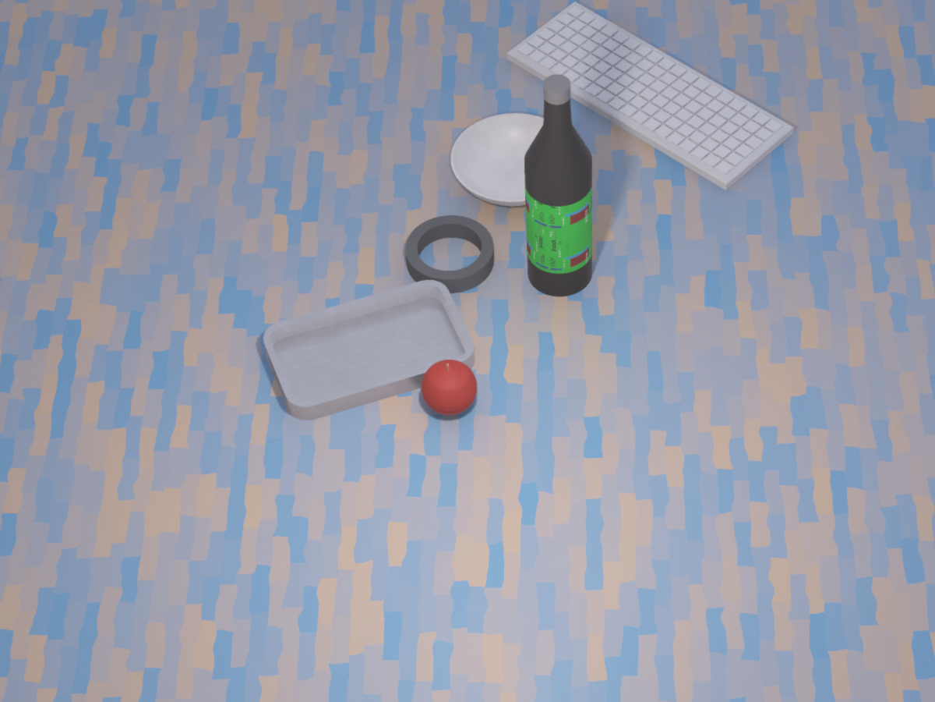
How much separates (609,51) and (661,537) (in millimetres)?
755

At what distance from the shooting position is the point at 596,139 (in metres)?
3.07

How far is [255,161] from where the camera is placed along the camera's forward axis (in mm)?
3067

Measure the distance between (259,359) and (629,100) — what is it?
591 mm

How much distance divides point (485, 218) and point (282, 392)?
1.176 feet

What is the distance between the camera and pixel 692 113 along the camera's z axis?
10.077 ft

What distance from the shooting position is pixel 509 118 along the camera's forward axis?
3048 millimetres

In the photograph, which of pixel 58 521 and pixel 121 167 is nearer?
pixel 58 521

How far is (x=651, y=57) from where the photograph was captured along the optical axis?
313.7cm

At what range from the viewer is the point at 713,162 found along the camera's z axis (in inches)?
118.49

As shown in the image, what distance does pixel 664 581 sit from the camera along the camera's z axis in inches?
103.45

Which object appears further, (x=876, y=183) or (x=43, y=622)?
(x=876, y=183)

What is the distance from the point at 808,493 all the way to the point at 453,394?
0.40m

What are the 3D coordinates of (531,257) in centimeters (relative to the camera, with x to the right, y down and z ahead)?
(7.4, -10.8, 287.5)

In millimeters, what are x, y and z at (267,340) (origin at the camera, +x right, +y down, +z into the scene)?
(-228, -12, 2841)

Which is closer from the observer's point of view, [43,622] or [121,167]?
[43,622]

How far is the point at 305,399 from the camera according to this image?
9.211 feet
